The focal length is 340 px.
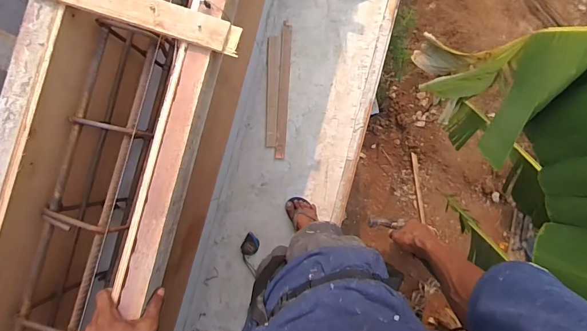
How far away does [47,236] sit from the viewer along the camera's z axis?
533mm

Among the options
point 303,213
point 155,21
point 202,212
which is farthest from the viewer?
point 303,213

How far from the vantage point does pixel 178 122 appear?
47.2cm

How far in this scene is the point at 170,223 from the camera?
498 millimetres

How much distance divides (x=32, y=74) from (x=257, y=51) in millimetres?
937

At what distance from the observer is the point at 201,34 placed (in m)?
0.456

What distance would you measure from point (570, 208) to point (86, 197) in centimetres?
96.3

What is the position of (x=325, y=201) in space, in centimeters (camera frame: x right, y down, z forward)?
(12.6, 14.2, 135.9)

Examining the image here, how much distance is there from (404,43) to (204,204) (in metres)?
1.690

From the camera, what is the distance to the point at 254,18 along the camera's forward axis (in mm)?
771

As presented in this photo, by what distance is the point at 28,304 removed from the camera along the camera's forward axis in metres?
0.534

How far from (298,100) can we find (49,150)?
3.154 ft

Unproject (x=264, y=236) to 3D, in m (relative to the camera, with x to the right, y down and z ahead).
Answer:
(-0.116, 0.285, 1.369)

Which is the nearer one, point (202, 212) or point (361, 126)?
point (202, 212)

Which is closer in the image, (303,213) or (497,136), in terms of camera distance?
(497,136)

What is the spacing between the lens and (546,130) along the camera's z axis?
762mm

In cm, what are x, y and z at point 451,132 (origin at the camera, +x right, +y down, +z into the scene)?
(92.4, -19.2, 200.0)

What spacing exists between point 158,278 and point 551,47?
821mm

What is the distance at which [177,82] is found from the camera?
47.3cm

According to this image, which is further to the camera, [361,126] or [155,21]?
[361,126]

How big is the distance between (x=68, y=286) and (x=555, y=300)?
709 mm

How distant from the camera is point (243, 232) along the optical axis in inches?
54.61

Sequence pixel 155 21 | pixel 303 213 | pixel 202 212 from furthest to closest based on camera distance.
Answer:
pixel 303 213, pixel 202 212, pixel 155 21
